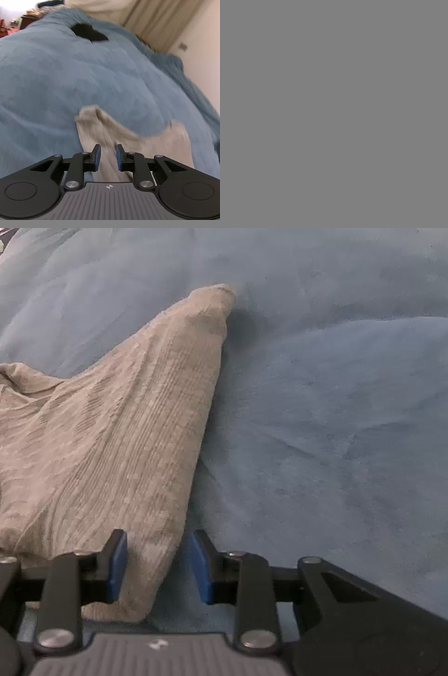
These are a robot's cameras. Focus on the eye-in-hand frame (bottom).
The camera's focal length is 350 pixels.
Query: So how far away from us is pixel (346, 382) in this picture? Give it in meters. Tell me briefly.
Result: Roughly 0.190 meters from the viewpoint.
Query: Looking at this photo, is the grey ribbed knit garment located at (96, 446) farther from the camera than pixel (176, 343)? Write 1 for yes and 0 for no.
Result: 0
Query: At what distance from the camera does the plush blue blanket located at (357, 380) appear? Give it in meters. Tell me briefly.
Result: 0.186 meters, roughly.
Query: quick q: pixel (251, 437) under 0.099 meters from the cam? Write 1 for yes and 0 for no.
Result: 0
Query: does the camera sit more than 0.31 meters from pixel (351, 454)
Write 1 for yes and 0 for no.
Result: 0
